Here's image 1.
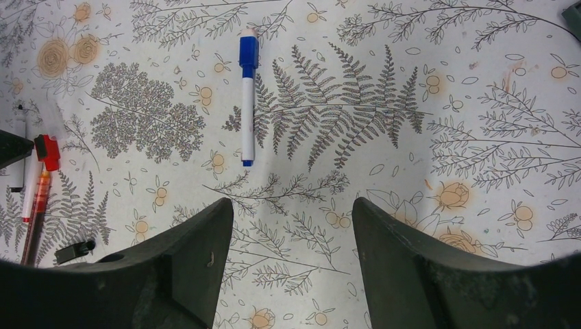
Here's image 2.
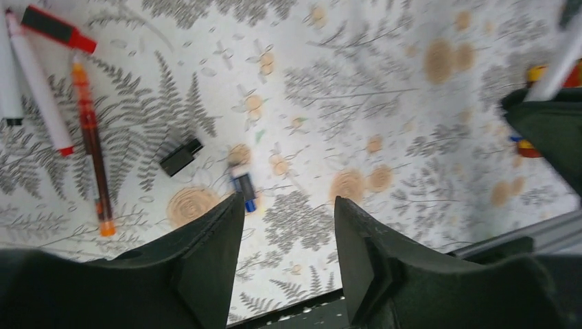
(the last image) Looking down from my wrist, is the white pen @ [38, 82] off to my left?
Yep.
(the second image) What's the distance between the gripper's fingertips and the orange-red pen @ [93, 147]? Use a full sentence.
The distance from the fingertips to the orange-red pen @ [93, 147] is 0.140 m.
